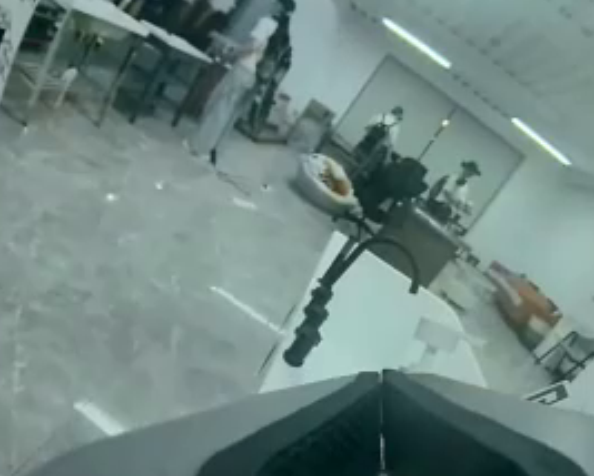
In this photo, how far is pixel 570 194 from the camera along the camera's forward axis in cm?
426.3

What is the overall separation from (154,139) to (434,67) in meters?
4.119

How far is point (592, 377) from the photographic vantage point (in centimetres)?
248.5

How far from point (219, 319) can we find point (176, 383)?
0.417 meters

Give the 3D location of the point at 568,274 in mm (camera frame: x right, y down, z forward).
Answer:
(3849, 617, 3883)

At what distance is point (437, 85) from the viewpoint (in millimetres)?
4490

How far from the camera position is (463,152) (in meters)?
4.509

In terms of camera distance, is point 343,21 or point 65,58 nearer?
point 65,58

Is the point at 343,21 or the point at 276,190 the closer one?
the point at 276,190

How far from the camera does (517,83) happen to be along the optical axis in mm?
3656

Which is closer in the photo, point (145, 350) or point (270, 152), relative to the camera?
point (145, 350)

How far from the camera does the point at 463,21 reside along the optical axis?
319.9cm

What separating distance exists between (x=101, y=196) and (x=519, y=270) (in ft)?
17.576

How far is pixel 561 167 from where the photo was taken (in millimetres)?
4309

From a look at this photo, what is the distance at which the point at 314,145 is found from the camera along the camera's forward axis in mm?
5423

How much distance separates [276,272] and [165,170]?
113.2 cm

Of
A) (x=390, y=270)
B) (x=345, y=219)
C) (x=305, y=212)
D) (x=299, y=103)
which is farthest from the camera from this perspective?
(x=299, y=103)

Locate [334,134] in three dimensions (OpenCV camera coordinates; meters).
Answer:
(0.581, -1.672, 5.257)

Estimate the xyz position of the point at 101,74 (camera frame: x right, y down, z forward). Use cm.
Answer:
(-171.3, -133.3, 257.9)

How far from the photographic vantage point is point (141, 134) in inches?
106.14

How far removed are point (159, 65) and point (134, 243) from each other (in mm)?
1836

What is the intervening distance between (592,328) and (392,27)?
16.842 ft

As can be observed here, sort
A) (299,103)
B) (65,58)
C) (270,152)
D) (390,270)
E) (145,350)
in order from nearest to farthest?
(145,350) → (390,270) → (65,58) → (270,152) → (299,103)
